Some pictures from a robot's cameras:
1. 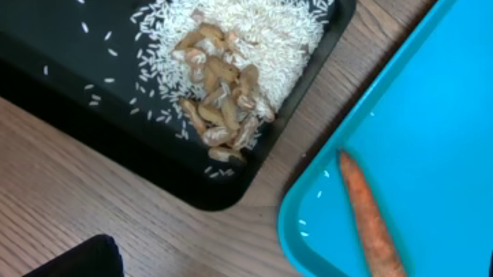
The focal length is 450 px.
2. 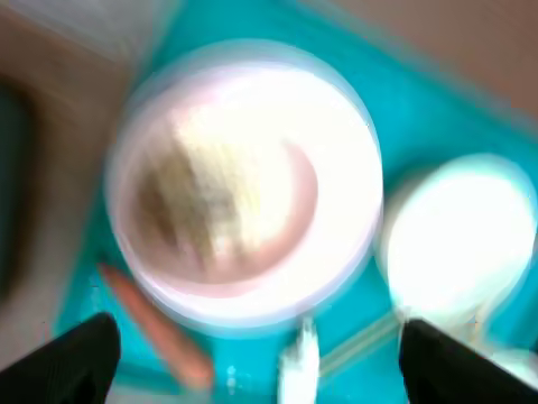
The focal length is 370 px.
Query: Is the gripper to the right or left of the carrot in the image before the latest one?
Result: left
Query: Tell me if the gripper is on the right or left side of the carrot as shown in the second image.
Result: right
